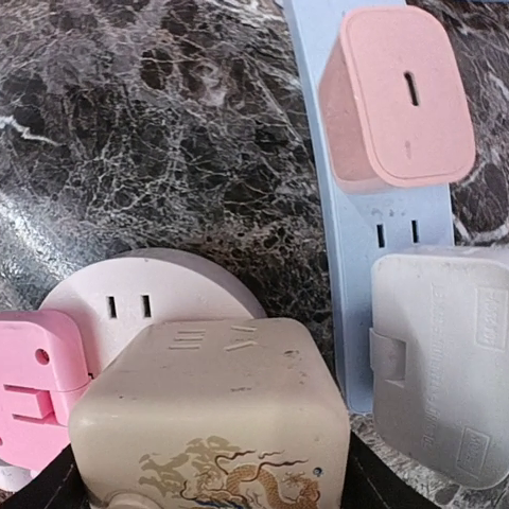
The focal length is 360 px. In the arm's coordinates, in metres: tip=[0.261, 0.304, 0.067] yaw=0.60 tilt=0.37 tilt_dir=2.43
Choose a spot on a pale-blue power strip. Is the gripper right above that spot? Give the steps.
Pale-blue power strip: at (368, 227)
Spot straight below the gripper: (228, 366)
Offset right in the picture ≈ 0.047 m
Offset up in the picture ≈ 0.059 m
Picture right, in the arm's axes = (cos(yaw), sin(yaw)) = (cos(0.60), sin(0.60)) = (0.825, 0.565)
Picture up, in the arm's axes = (-sin(yaw), cos(yaw)) = (-0.565, 0.825)
Move = offset right × picture right + offset up × picture up = 0.047 × (0.825, 0.565) + 0.059 × (-0.565, 0.825) = (0.005, 0.075) m
Goal = tip + move = (0.261, 0.304) + (0.005, 0.075) = (0.266, 0.379) m
Length of the move = √(0.005² + 0.075²) = 0.075 m
Lined up (within 0.02 m)? 0.075 ≥ 0.02, so no
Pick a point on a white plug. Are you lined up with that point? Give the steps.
White plug: at (462, 333)
Spot straight below the gripper: (228, 366)
Offset right in the picture ≈ 0.061 m
Offset up in the picture ≈ 0.034 m
Picture right, in the arm's axes = (cos(yaw), sin(yaw)) = (cos(0.60), sin(0.60)) = (0.825, 0.565)
Picture up, in the arm's axes = (-sin(yaw), cos(yaw)) = (-0.565, 0.825)
Move = offset right × picture right + offset up × picture up = 0.061 × (0.825, 0.565) + 0.034 × (-0.565, 0.825) = (0.031, 0.063) m
Goal = tip + move = (0.261, 0.304) + (0.031, 0.063) = (0.292, 0.367) m
Length of the move = √(0.031² + 0.063²) = 0.070 m
Lined up (within 0.02 m)? 0.070 ≥ 0.02, so no
